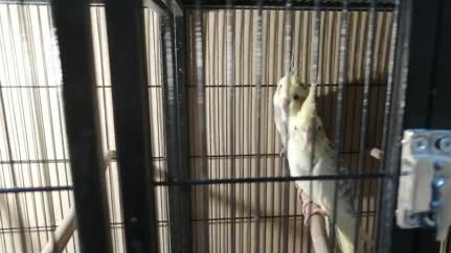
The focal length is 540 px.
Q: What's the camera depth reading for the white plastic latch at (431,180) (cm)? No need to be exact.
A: 32 cm.
